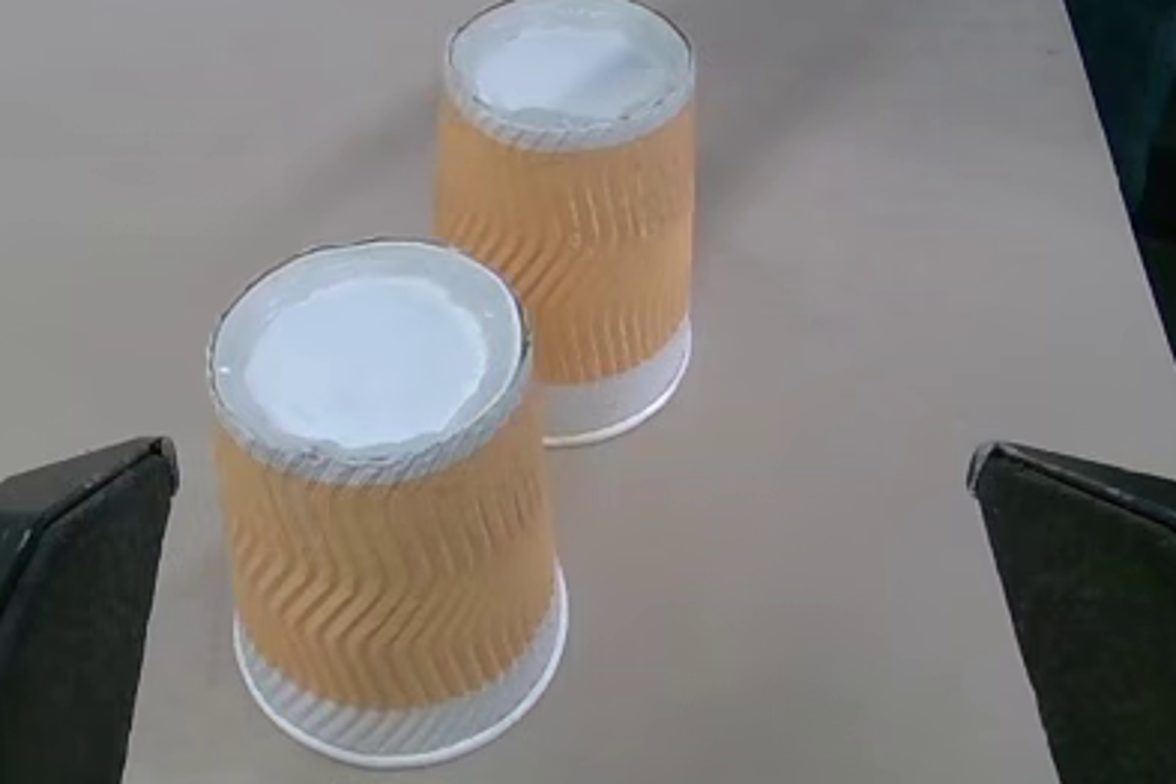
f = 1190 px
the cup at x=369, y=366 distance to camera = 0.19 m
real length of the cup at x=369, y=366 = 0.10 m
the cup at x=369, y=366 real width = 0.06 m
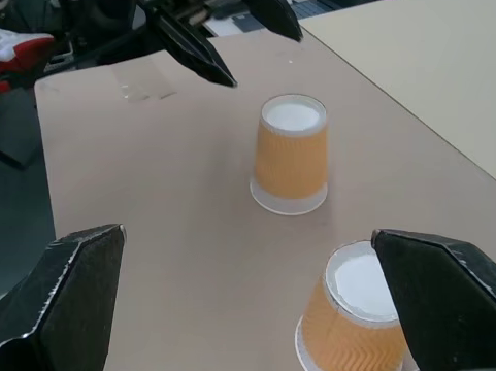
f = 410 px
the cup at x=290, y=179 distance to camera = 0.33 m
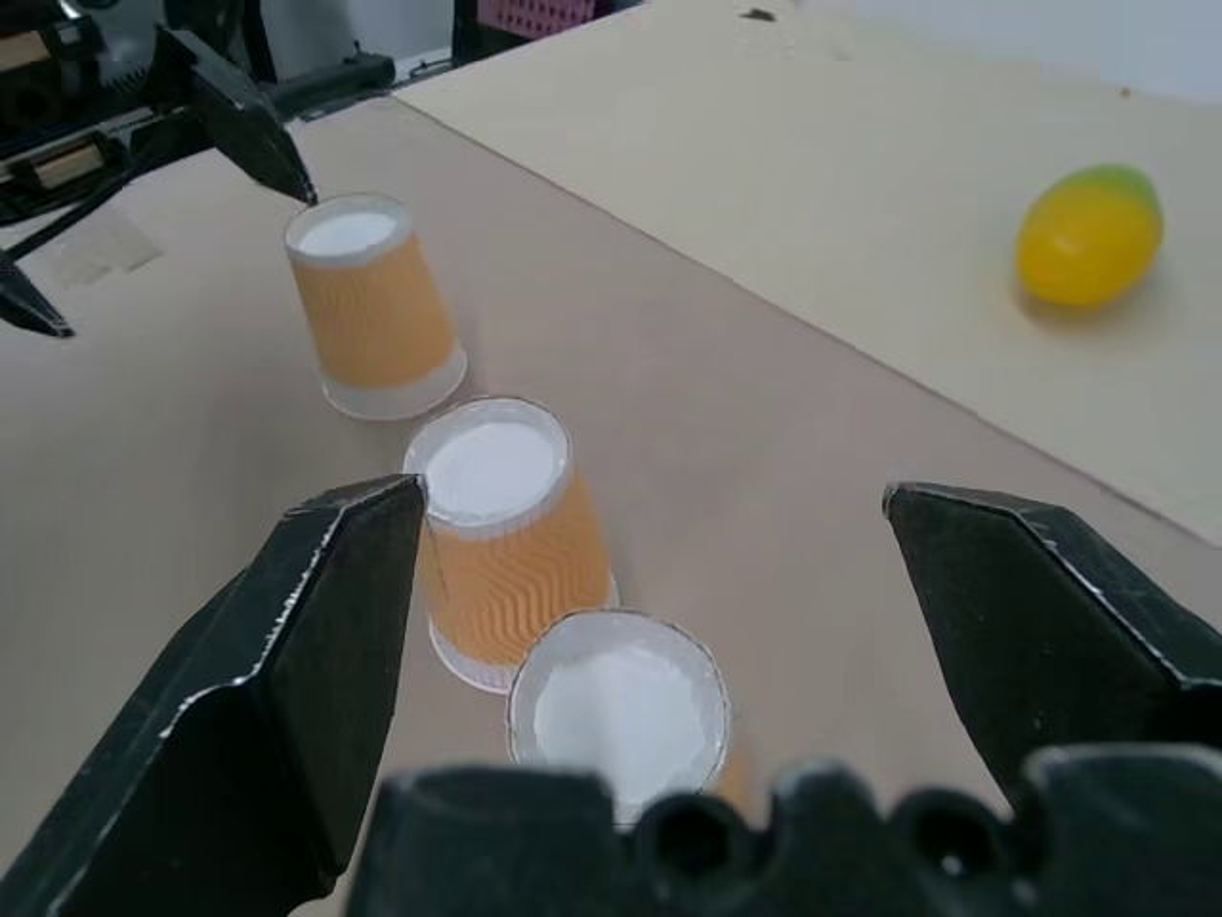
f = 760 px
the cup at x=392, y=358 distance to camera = 0.34 m
